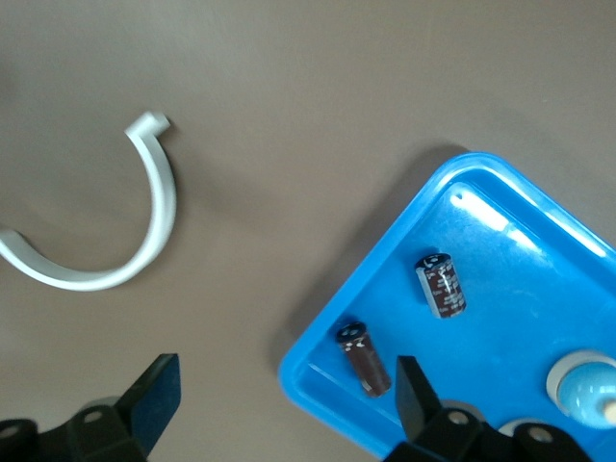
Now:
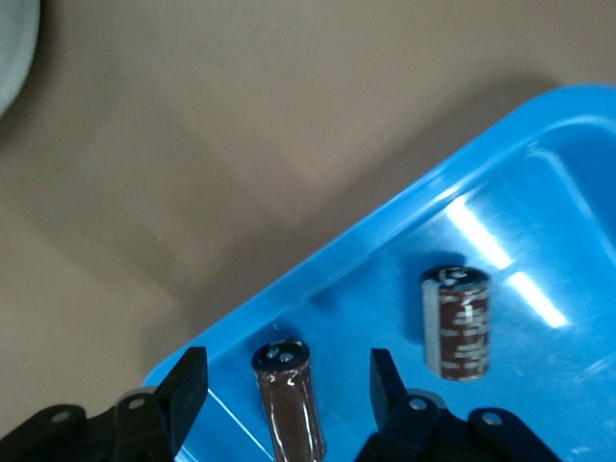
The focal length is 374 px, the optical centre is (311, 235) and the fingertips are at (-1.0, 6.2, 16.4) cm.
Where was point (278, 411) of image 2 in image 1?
[357, 363]
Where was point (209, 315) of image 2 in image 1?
[301, 323]
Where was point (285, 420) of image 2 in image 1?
[362, 367]
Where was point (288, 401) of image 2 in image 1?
[361, 356]
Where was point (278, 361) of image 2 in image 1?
[350, 335]
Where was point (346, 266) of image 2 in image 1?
[371, 273]
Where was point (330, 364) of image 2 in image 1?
[379, 328]
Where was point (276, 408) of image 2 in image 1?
[355, 362]
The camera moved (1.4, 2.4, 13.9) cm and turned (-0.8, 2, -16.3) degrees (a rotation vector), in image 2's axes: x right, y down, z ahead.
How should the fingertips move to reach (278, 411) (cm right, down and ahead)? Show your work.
Same point in image 1: (357, 363)
Lens distortion: small
With the camera's turn undone = (357, 363) rotated by (0.8, -2, 16.3) degrees = (307, 363)
Parallax in y = 363 - 411 = -48 px
Pixels from centre = 363 - 235 = 128 px
Depth = (focal length * move down - pixels from centre * move ahead) / parallax = (374 * 2.4 - 128 * 13.9) / (-48) = (897.6 - 1779.2) / (-48) = -881.6 / (-48) = 18.4 cm
Right of the camera = (x - centre x) * depth / focal length = (278 - 311) * 18.4 / 374 = -1.6 cm
Down from the camera = (y - centre y) * depth / focal length = (411 - 235) * 18.4 / 374 = 8.7 cm
Offset = (right, down, depth) - fingertips = (-1.6, 8.7, 18.4) - (-1.0, 6.2, 16.4) = (-0.6, 2.5, 2.0) cm
Would the fingertips close on that exact spot? no
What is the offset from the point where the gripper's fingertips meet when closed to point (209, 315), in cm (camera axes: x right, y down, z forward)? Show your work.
Same point in image 1: (301, 323)
Lens distortion: small
With the camera's turn undone = (301, 323) rotated by (0.8, -2, 16.3) degrees = (265, 310)
Parallax in x = 265 - 209 = 56 px
Pixels from centre = 265 - 311 = -46 px
Depth = (focal length * move right - pixels from centre * move ahead) / parallax = (374 * 1.4 - (-46) * 13.9) / 56 = (523.6 - (-639.4)) / 56 = 1163 / 56 = 20.8 cm
Right of the camera = (x - centre x) * depth / focal length = (209 - 311) * 20.8 / 374 = -5.7 cm
Down from the camera = (y - centre y) * depth / focal length = (315 - 235) * 20.8 / 374 = 4.4 cm
Offset = (right, down, depth) - fingertips = (-5.7, 4.4, 20.8) - (-1.0, 6.2, 16.4) = (-4.7, -1.8, 4.4) cm
Would the fingertips close on that exact spot? no
